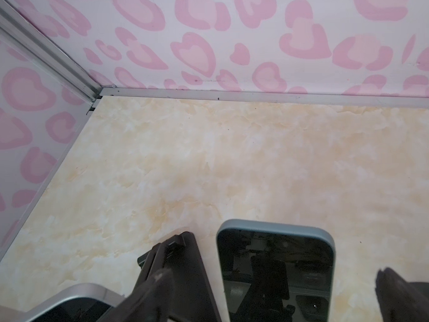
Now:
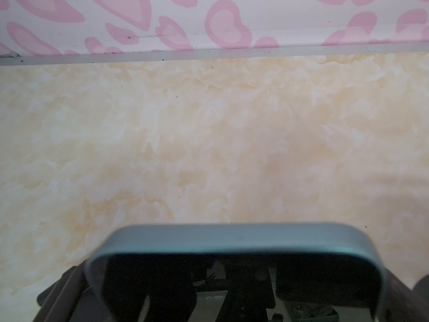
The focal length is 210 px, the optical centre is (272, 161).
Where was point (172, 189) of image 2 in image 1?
[222, 198]
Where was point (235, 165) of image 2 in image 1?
[267, 185]
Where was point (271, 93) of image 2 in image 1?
[298, 132]
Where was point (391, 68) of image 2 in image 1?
[394, 120]
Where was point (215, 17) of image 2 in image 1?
[260, 71]
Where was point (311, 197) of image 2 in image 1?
[321, 216]
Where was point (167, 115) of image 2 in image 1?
[220, 143]
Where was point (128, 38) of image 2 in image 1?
[195, 80]
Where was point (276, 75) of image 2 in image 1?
[303, 118]
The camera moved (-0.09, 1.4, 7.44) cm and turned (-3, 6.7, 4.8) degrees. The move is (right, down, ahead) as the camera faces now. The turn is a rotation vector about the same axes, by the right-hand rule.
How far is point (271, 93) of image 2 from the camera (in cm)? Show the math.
Same point in image 1: (298, 132)
Lens distortion: small, but non-square pixels can throw off triangulation
Depth ≈ 23.2 cm
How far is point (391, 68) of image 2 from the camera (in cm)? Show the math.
Same point in image 1: (394, 120)
Lens distortion: small, but non-square pixels can throw off triangulation
Depth ≈ 22.8 cm
